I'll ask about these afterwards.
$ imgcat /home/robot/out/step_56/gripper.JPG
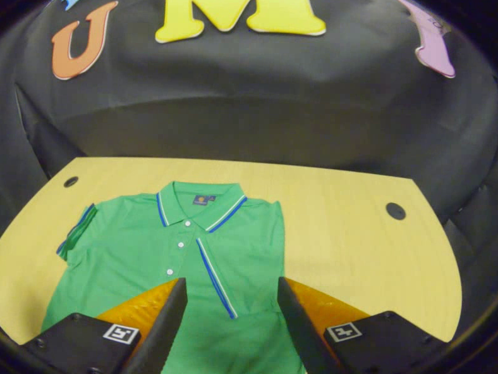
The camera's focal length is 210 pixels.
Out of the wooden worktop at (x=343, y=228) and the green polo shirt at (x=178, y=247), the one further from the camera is the wooden worktop.
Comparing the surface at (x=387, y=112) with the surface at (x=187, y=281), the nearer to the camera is the surface at (x=187, y=281).
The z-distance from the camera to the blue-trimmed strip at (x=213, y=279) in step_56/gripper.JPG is 24 cm.
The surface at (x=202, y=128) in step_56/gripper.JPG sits 45 cm from the camera.
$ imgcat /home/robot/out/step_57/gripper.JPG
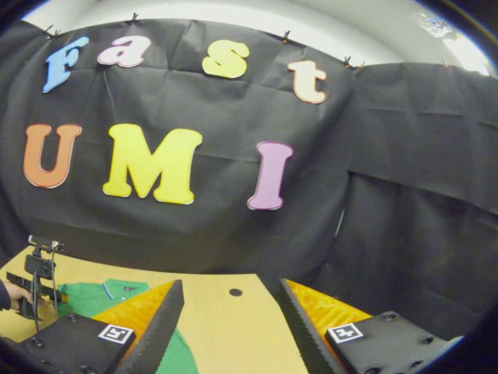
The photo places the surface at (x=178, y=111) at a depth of 71 cm.
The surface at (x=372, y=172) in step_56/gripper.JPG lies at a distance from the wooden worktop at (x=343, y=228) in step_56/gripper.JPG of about 26 cm.
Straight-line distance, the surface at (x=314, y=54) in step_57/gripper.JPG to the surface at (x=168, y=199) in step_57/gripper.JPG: 115 cm.
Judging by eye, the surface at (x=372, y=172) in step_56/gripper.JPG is 48 cm from the camera.
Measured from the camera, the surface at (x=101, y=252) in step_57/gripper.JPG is 64 cm away.
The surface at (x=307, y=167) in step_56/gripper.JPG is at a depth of 49 cm.
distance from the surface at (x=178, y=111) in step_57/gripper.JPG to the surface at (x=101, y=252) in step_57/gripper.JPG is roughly 74 cm
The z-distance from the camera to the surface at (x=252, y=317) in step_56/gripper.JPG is 19 cm.
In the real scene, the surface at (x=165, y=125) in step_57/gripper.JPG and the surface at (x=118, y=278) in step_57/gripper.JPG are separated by 71 cm, point to point.
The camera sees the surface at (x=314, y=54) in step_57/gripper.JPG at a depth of 87 cm.
